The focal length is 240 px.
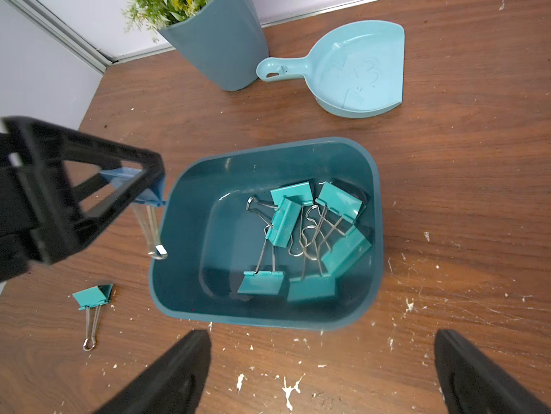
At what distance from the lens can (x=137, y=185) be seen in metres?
0.19

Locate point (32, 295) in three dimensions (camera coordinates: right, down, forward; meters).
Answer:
(-0.410, 0.141, 0.479)

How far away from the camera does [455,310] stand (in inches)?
8.08

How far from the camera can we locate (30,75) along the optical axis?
594 millimetres

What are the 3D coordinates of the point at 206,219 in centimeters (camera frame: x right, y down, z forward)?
(-9.1, 1.6, 35.1)

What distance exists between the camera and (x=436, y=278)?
0.22 meters

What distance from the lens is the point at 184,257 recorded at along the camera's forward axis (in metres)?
0.32

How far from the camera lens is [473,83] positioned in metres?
0.26

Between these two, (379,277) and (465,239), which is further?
(465,239)

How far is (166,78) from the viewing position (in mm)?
559

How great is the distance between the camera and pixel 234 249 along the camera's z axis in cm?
32.6

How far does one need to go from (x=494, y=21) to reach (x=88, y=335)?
685 mm

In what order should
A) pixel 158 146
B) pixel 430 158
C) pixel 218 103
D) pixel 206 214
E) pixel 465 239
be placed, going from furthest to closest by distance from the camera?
pixel 158 146, pixel 218 103, pixel 206 214, pixel 430 158, pixel 465 239

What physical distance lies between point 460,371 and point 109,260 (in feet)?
1.57

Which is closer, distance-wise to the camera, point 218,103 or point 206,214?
point 206,214

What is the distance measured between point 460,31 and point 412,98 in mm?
114

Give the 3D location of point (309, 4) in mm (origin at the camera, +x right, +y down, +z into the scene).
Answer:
(62, -327, 416)

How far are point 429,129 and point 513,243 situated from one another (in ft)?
0.47

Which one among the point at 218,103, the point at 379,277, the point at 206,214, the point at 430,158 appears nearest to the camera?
the point at 379,277

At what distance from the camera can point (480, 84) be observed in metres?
0.26

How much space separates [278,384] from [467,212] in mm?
255

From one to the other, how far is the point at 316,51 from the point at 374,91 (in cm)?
11.1

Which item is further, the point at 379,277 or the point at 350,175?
the point at 350,175
